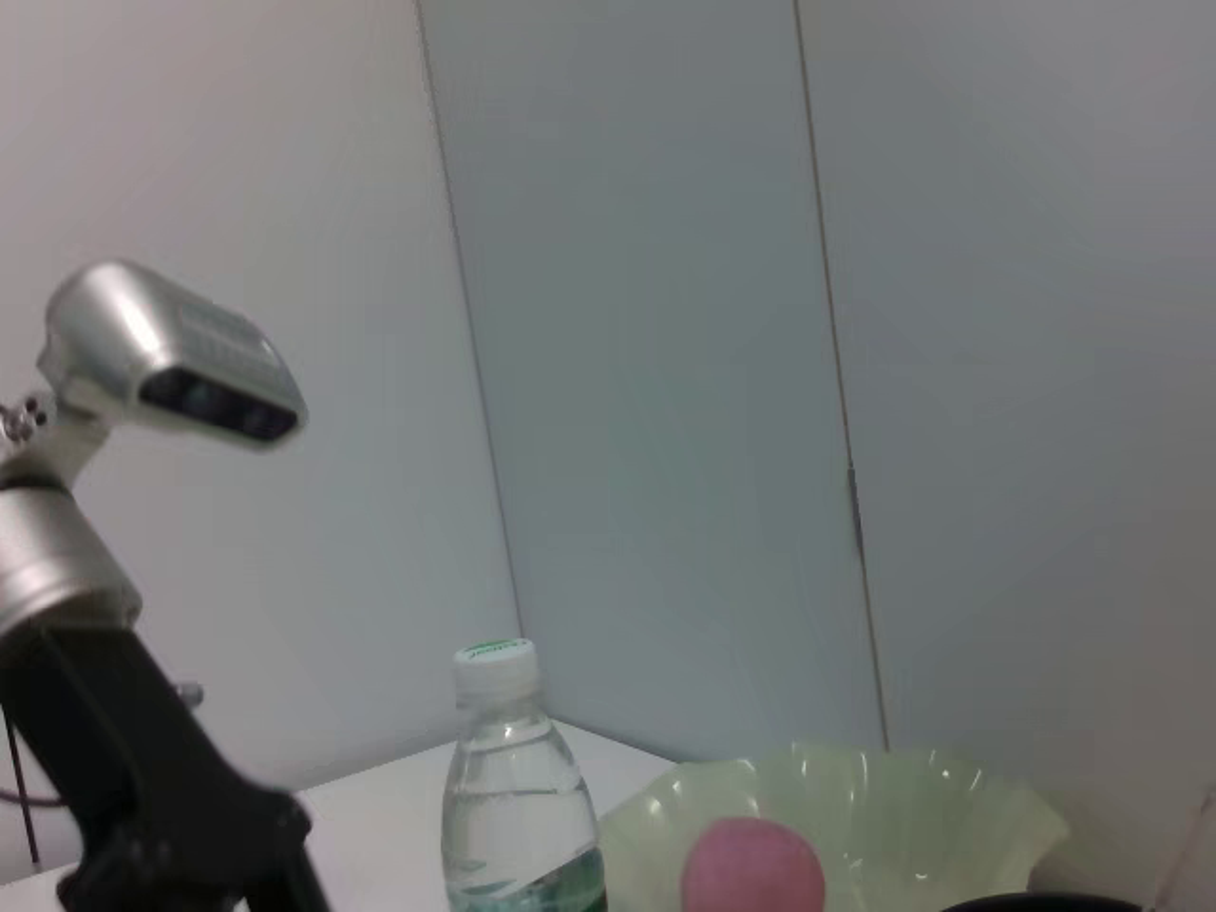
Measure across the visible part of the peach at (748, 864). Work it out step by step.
True size ≈ 6.0 cm
Edge pixels: (686, 864), (819, 864)
Size in the image = 819 - 686 = 133 px
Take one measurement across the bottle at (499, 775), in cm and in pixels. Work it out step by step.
True size ≈ 4.9 cm
Edge pixels: (449, 775), (580, 775)
Size in the image = 580 - 449 = 131 px
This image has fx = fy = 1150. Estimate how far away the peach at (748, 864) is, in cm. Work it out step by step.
Depth = focal length · true size / size in the image = 1150 · 6.0 / 133 = 51.9 cm
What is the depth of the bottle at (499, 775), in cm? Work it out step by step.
Depth = focal length · true size / size in the image = 1150 · 4.9 / 131 = 43.0 cm
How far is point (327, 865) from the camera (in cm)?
70.7
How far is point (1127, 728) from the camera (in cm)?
51.8
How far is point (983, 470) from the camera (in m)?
0.56
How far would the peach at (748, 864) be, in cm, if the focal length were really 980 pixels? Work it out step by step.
Depth = focal length · true size / size in the image = 980 · 6.0 / 133 = 44.2 cm
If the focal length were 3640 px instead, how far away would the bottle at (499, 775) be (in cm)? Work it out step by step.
Depth = focal length · true size / size in the image = 3640 · 4.9 / 131 = 136.2 cm
